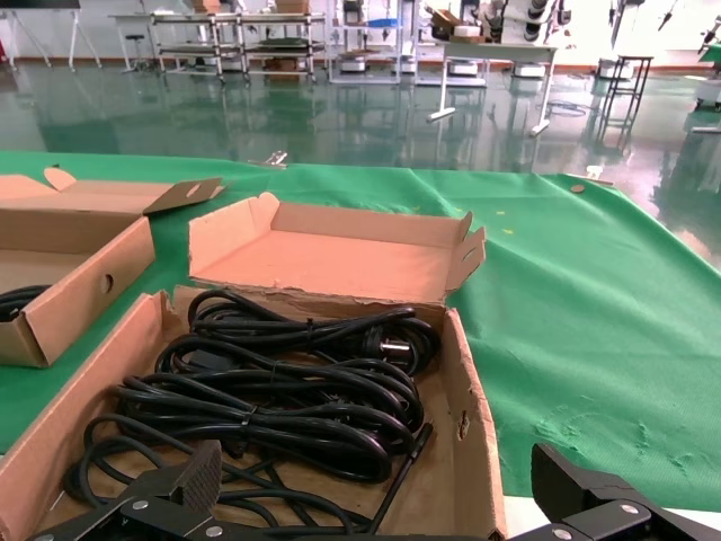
In this image, the depth of the spot at 374,434 is roughly 0.3 m.
The photo places the spot at 459,440 at a depth of 0.3 m.
Measured point to point, the spot at 166,64 and the spot at 227,103 are 1.9 m apart.
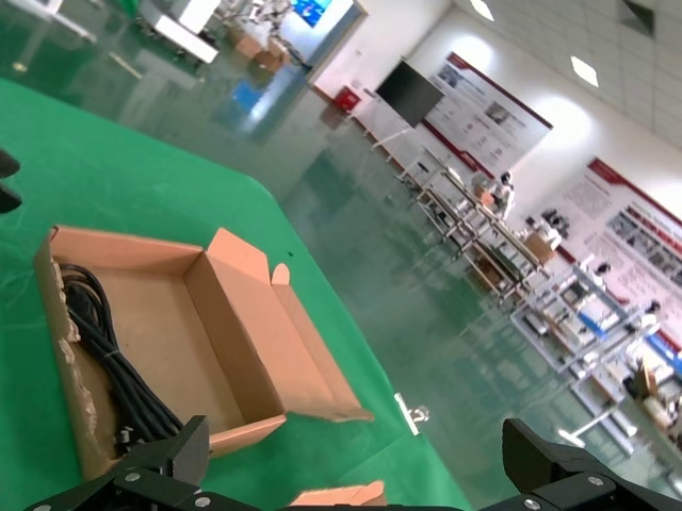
In this image, the depth of the spot at 502,265 is roughly 4.9 m.
The photo places the spot at 227,138 at a depth of 3.4 m.
Measured point to point, the spot at 502,265 and the spot at 125,25 are 4.6 m apart.
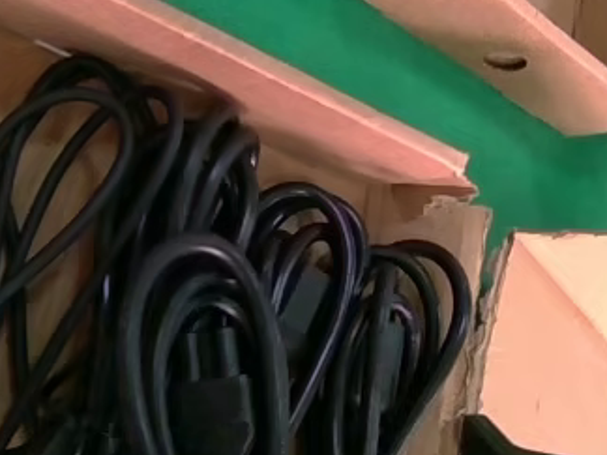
In this image, the depth of the spot at 184,87 is roughly 0.2 m.
The photo places the spot at 60,371 at a depth of 0.2 m.
